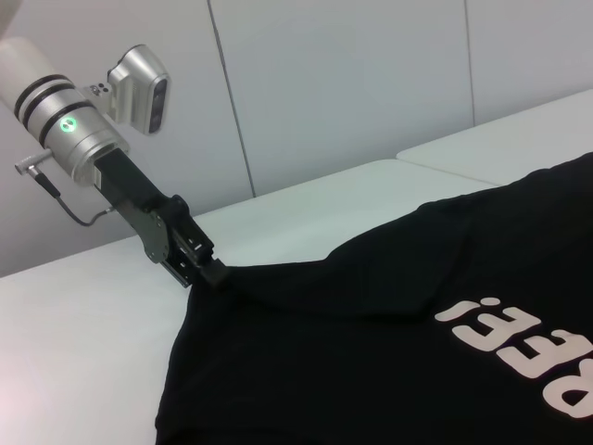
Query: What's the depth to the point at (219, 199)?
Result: around 84.7 cm
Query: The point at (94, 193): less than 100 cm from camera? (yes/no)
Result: yes
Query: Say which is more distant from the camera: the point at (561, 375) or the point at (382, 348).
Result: the point at (382, 348)
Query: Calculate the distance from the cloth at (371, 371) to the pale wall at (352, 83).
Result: around 57.7 cm
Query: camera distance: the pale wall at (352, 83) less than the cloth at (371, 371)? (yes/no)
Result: no
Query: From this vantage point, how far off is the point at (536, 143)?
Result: around 77.1 cm
